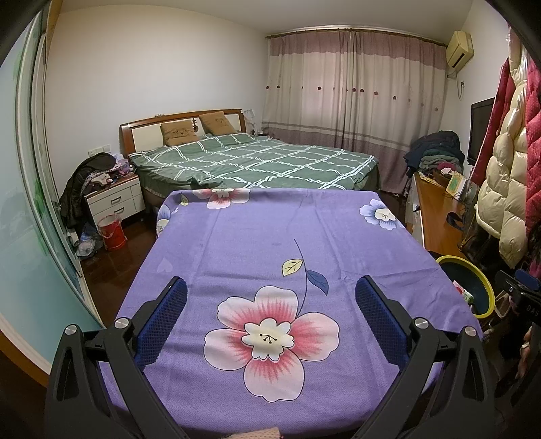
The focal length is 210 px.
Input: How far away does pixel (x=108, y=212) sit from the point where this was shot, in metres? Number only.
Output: 1.493
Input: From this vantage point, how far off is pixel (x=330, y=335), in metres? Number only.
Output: 0.233
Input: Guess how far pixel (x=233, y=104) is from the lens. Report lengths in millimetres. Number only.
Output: 2804
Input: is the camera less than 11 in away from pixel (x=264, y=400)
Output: yes
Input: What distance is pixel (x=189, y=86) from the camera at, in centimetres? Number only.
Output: 212.2
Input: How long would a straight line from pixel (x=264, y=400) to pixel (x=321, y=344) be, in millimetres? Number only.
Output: 100
